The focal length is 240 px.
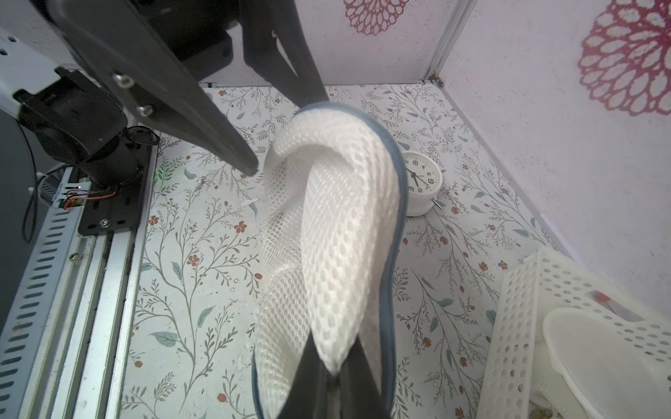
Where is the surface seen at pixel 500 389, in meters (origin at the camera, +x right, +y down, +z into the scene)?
(0.201, 0.207, 0.280)

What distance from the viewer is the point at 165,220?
36.7 cm

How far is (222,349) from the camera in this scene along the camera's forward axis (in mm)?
293

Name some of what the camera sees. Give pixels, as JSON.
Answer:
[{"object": "white mesh laundry bag", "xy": [345, 217]}]

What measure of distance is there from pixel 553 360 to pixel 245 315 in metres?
0.420

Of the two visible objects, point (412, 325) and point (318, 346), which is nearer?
point (318, 346)

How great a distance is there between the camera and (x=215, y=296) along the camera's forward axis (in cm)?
32.3

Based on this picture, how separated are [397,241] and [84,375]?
386 mm

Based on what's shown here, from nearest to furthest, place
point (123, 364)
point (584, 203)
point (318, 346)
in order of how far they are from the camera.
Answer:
point (318, 346), point (123, 364), point (584, 203)

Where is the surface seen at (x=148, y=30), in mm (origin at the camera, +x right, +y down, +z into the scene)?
(-71, -62, 89)

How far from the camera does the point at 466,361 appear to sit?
0.327 meters

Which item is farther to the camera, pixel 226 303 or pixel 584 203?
pixel 584 203

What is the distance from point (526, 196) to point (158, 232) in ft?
2.393

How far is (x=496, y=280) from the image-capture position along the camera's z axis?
0.399 m

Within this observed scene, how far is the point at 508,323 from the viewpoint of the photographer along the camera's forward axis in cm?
32.9

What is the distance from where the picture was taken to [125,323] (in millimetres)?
293

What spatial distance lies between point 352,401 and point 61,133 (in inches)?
15.34

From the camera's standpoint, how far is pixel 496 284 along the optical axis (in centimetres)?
39.5
